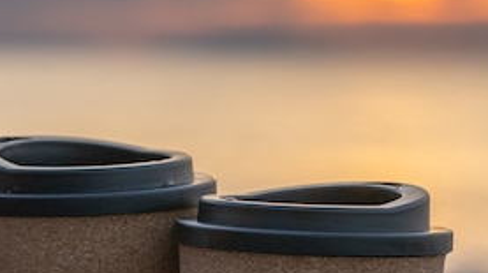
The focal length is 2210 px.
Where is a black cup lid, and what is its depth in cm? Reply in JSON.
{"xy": [319, 222], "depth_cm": 74.6}
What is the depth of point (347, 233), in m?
0.744
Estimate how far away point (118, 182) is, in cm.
78.2
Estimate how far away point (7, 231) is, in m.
0.783
